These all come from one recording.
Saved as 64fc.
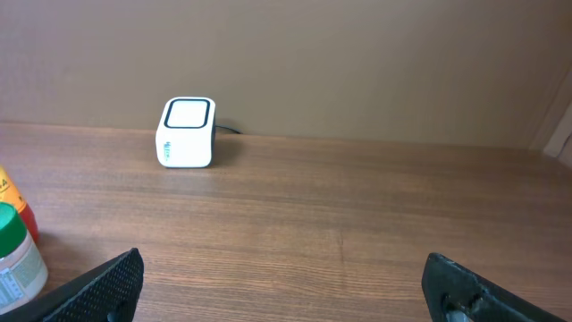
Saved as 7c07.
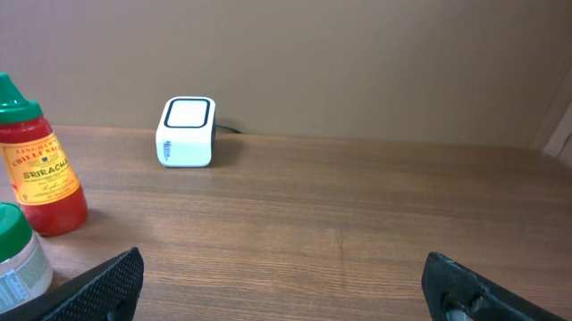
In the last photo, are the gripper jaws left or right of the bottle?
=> Right.
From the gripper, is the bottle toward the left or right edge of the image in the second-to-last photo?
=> Left.
